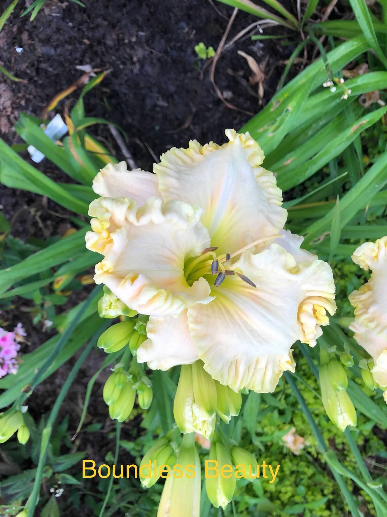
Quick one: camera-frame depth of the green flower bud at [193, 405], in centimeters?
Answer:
The green flower bud at [193, 405] sits about 27.2 cm away.
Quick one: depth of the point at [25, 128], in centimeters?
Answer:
The point at [25, 128] sits about 31.8 cm away.
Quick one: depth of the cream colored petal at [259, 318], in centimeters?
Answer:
The cream colored petal at [259, 318] sits about 25.1 cm away.
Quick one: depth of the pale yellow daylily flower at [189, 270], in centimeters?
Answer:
The pale yellow daylily flower at [189, 270] sits about 27.3 cm away.
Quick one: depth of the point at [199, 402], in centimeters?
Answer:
The point at [199, 402] sits about 27.2 cm away.
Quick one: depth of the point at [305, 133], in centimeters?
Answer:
The point at [305, 133] sits about 37.4 cm away.
